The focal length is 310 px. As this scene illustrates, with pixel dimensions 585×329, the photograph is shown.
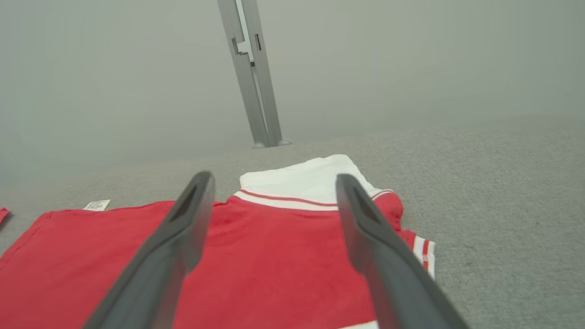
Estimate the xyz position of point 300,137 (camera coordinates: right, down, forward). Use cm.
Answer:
(1.9, -6.8, 78.3)

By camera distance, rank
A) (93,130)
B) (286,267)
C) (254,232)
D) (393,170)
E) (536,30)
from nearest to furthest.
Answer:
(286,267)
(254,232)
(393,170)
(536,30)
(93,130)

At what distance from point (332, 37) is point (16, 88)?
2.736 ft

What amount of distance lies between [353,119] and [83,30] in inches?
26.54

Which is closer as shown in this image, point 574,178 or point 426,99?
point 574,178

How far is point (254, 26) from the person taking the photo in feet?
2.142

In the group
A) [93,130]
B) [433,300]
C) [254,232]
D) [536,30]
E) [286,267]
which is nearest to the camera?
[433,300]

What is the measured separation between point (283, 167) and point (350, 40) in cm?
40.2

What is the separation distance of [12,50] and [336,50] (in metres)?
0.805

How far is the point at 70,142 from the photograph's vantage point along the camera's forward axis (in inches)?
32.25

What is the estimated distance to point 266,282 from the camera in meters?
0.243

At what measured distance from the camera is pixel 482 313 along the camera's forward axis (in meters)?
0.208

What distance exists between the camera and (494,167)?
341 millimetres

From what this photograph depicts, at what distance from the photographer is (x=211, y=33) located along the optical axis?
66.4cm

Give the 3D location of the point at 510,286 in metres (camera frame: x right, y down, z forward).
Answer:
(0.147, 0.083, 0.221)

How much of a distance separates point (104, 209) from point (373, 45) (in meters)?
0.594

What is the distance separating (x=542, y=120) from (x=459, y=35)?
0.975 feet

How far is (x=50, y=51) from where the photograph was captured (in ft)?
2.275

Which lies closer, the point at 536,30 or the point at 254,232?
the point at 254,232

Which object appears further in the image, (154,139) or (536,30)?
(154,139)

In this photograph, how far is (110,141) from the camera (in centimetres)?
81.3

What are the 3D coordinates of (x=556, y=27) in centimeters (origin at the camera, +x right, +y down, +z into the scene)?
(52.4, -27.3, 63.3)

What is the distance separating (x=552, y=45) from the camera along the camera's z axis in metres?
0.651
